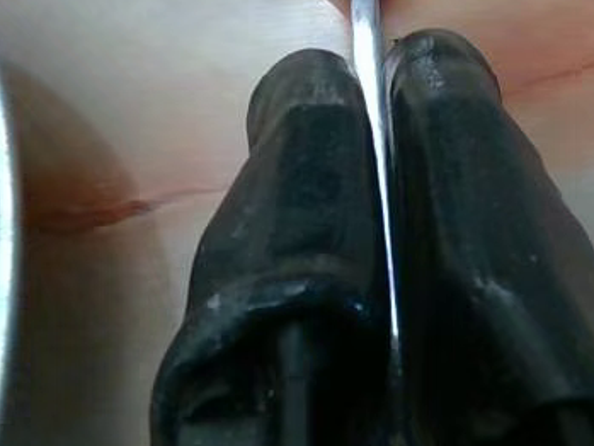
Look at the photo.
what depth is point 441,75 at
Reply in plain English.
=> Looks like 3.4 inches.
Point 283,36: less than 8 inches from camera? Write 1 for yes and 0 for no.
=> 1
What's the distance to point 29,26 from the camera position? Reply in plain English.
=> Its depth is about 4.6 inches.
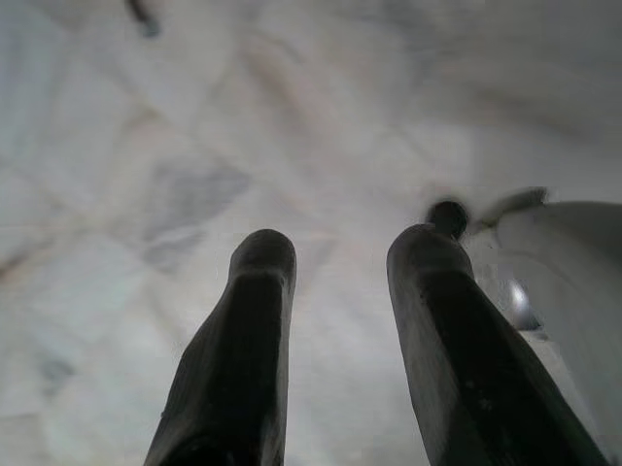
what depth is point 194,230 at
Reply in plain English.
=> Looks like 25.6 inches.
Point 558,393: less than 2 inches from camera? Write 1 for yes and 0 for no.
=> 0
What's the distance to point 56,315 from the camera position? Reply in plain English.
=> Its depth is about 30.4 inches.
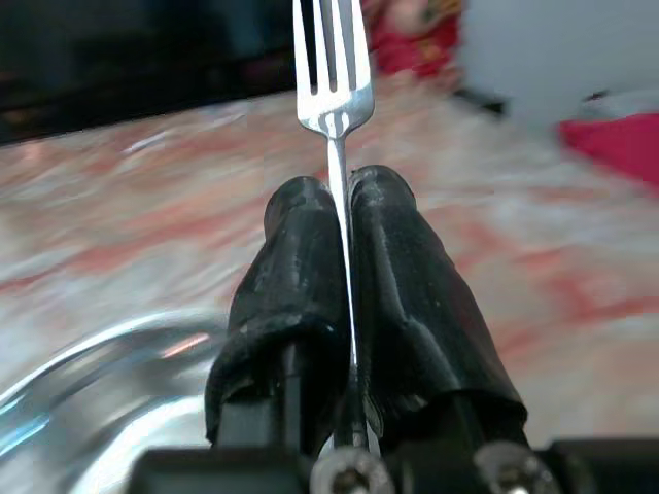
what depth is point 19,450 at
Reply in plain English.
=> Looks like 6.5 inches.
Point 507,272: less than 6 inches from camera? Write 1 for yes and 0 for no.
=> 0
What's the distance to point 174,235 from the camera position? Reply in plain English.
=> Its depth is about 14.5 inches.
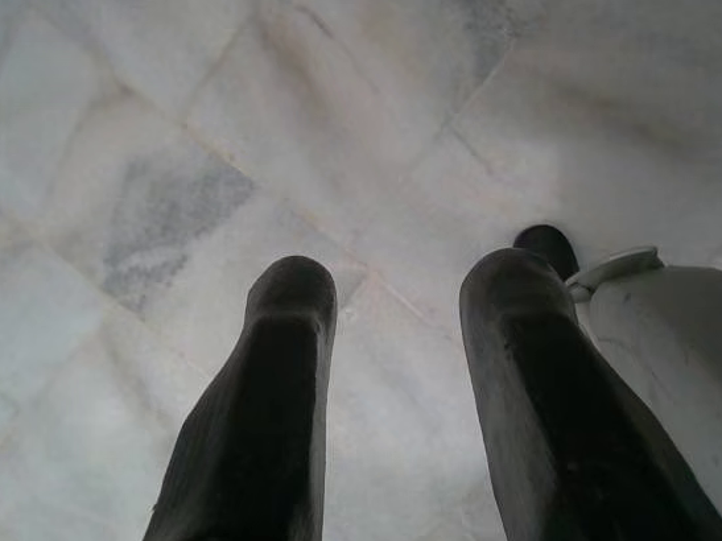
what depth is point 242,31 at
Reply in plain English.
=> Looks like 24.0 inches.
Point 411,513: less than 20 inches from camera? Write 1 for yes and 0 for no.
=> 0
What's the distance to point 628,103 from the camera position? Reply in plain English.
=> Its depth is about 21.6 inches.
